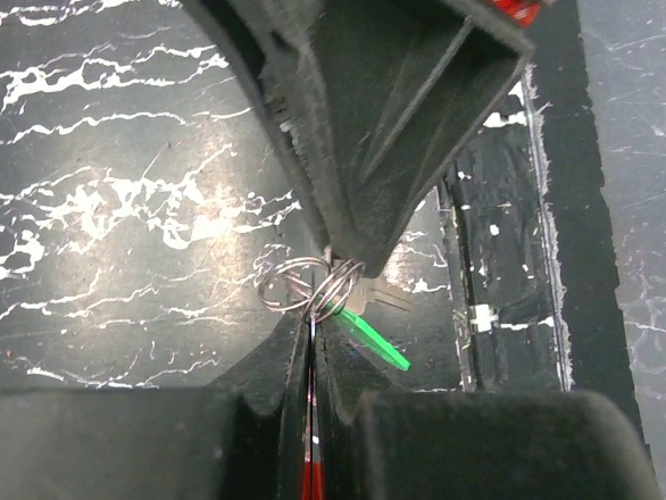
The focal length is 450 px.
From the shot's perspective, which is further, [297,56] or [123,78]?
[123,78]

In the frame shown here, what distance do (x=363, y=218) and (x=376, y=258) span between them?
16 mm

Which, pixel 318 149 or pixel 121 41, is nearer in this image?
pixel 318 149

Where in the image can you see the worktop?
(96, 200)

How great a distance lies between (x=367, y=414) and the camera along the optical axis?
0.110ft

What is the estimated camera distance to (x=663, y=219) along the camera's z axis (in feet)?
1.21

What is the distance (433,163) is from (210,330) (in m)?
0.25

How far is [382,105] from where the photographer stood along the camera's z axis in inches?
4.69

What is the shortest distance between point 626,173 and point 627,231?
47mm

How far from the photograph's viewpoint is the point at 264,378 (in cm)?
8.4

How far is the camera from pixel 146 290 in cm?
33.1

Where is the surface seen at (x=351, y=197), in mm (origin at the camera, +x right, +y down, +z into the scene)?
(5, -15, 127)

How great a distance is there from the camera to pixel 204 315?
333mm

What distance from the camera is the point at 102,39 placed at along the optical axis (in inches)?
13.58

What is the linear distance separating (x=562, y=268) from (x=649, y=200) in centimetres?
9.4

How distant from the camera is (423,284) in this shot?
0.35 metres

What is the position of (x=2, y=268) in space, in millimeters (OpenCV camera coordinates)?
(-251, 14, 325)

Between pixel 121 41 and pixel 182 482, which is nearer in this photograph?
pixel 182 482
